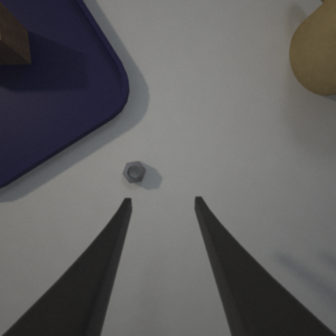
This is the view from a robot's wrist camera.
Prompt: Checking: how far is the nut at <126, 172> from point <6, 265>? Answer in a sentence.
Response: I get 0.146 metres.

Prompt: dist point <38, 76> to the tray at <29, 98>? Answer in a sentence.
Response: It's about 0.021 metres.

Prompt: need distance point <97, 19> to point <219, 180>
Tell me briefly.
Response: Somewhere around 0.192 metres.

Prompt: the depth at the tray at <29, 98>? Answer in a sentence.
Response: I'd estimate 0.167 metres.

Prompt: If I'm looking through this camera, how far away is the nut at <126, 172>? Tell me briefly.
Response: Looks like 0.171 metres.

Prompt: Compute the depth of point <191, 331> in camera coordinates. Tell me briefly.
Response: 0.196 metres or so.

